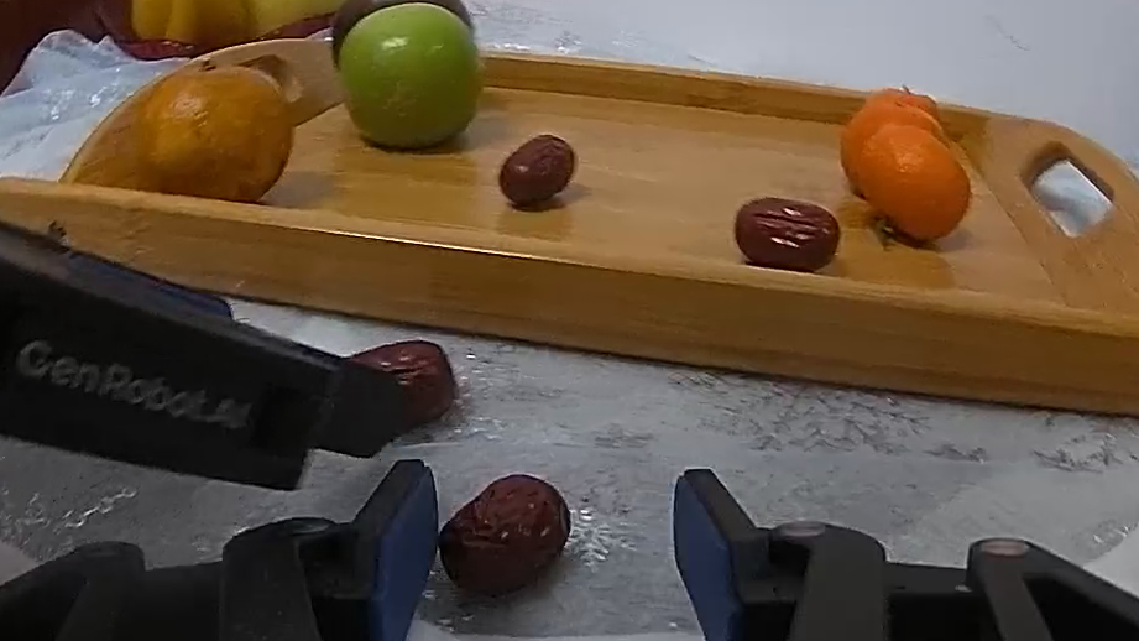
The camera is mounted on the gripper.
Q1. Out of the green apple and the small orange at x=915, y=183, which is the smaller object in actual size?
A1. The small orange

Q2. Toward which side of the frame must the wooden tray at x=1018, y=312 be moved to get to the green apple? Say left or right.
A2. Left

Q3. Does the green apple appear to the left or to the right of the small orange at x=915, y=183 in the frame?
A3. Left

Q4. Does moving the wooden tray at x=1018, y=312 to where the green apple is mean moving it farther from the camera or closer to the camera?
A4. Farther

